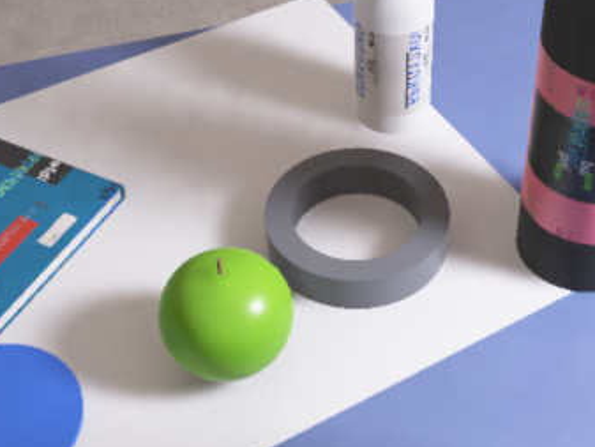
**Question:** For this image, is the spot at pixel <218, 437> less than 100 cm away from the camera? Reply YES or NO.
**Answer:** YES.

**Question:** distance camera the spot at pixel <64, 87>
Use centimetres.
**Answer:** 81.7 cm.

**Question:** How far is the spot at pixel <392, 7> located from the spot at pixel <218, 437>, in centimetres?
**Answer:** 26.6 cm.

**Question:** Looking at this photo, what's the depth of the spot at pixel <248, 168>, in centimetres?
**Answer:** 75.4 cm.

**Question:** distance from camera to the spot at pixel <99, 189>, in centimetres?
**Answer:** 73.1 cm.

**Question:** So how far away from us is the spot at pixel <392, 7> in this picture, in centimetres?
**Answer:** 70.2 cm.

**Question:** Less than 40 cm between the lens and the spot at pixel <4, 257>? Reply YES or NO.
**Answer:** NO.

